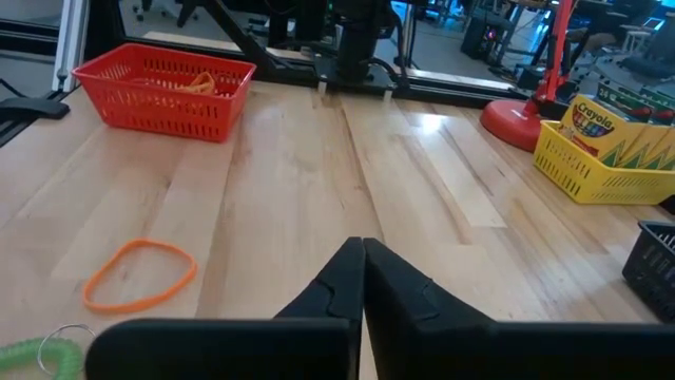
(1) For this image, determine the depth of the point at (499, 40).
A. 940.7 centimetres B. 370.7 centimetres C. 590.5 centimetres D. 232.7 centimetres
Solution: B
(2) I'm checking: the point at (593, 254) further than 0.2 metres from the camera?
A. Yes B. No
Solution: A
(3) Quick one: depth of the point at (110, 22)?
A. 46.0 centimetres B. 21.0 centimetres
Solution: A
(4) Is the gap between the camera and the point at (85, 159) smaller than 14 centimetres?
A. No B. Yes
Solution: A
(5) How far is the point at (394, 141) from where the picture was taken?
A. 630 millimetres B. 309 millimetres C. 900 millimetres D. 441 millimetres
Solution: D
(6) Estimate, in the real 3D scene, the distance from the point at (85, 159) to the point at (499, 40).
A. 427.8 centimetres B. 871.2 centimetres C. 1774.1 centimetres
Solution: A
